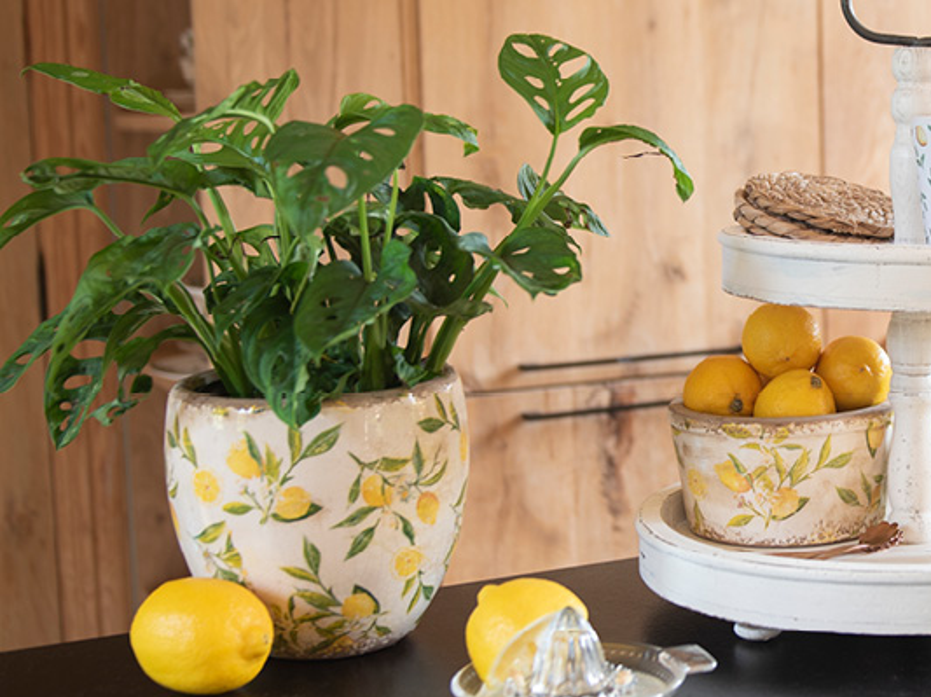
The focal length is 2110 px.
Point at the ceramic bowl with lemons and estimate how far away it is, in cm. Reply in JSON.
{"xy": [785, 435], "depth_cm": 151.1}
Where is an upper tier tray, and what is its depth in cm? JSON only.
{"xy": [909, 275], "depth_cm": 145.8}
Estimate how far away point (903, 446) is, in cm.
154.6
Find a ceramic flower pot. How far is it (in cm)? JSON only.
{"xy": [324, 507], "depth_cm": 140.9}
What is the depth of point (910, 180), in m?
1.55
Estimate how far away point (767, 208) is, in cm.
157.9
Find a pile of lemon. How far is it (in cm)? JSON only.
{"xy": [790, 371], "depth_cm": 155.0}
